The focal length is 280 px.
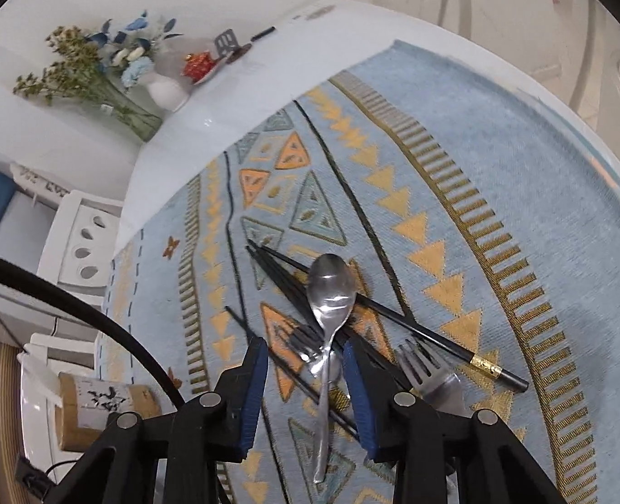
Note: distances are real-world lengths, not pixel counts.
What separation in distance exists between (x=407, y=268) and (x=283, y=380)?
12.4 centimetres

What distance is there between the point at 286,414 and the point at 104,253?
696 mm

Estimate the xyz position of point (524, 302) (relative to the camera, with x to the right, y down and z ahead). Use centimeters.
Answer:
(13.2, 2.7, 13.3)

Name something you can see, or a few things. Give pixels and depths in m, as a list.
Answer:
- steel spoon [329,294]: 0.183 m
- bamboo canister [106,403]: 0.203 m

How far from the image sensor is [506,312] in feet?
0.45

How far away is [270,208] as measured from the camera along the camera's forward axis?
27.3 centimetres

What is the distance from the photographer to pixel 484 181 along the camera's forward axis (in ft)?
0.57

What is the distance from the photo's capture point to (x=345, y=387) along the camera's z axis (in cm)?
17.4

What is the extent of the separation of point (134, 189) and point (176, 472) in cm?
74.2

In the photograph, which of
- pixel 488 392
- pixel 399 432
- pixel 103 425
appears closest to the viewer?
pixel 399 432

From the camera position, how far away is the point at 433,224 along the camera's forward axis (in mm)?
185

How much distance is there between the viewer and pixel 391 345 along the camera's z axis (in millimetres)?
170

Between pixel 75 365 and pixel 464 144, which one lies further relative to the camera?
pixel 75 365

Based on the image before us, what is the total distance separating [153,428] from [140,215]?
1.836 feet

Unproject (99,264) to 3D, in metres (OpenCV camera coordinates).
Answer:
(-0.548, 0.019, 0.585)

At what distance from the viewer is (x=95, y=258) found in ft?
1.91

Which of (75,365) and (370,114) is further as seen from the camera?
(75,365)

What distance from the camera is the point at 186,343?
269 millimetres
